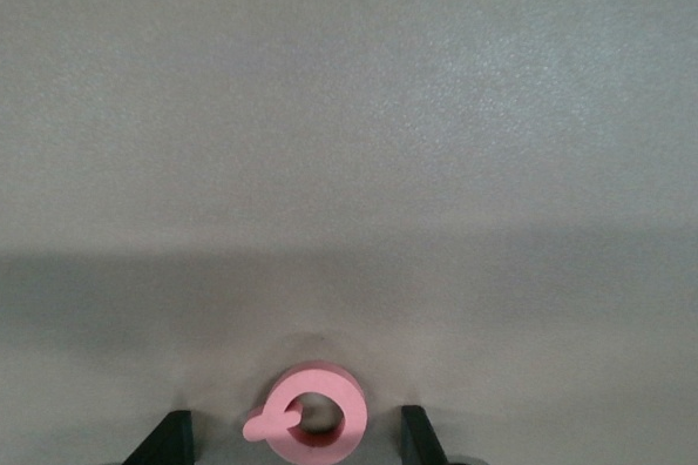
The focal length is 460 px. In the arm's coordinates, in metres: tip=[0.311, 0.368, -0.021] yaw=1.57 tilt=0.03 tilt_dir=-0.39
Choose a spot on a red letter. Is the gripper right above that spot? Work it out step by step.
Red letter: pixel (313, 418)
Where the gripper would land: (295, 423)
Offset right in the picture ≈ 0.007 m
Offset up in the picture ≈ 0.009 m
Picture right, in the arm's axes = (cos(yaw), sin(yaw)) = (cos(1.57), sin(1.57)) = (0.001, 1.000)
Picture up, in the arm's axes = (-sin(yaw), cos(yaw)) = (-1.000, 0.001)
Move = offset right × picture right + offset up × picture up = 0.007 × (0.001, 1.000) + 0.009 × (-1.000, 0.001) = (-0.009, 0.007) m
Goal = tip + move = (0.311, 0.368) + (-0.009, 0.007) = (0.302, 0.375) m
Length of the move = √((-0.009)² + 0.007²) = 0.011 m
Lined up (within 0.02 m)? 0.011 < 0.02, so yes
